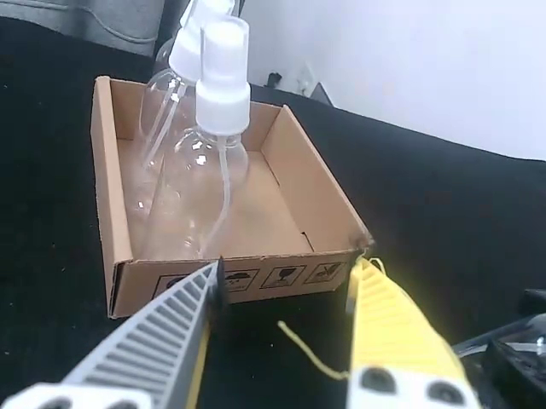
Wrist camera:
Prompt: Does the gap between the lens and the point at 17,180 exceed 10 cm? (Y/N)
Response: Y

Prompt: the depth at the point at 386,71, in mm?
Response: 1166

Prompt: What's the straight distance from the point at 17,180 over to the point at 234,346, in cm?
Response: 16.9

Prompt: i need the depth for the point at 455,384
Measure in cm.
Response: 7.7

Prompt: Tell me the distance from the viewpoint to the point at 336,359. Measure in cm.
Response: 24.3

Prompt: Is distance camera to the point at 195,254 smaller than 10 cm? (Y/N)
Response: N

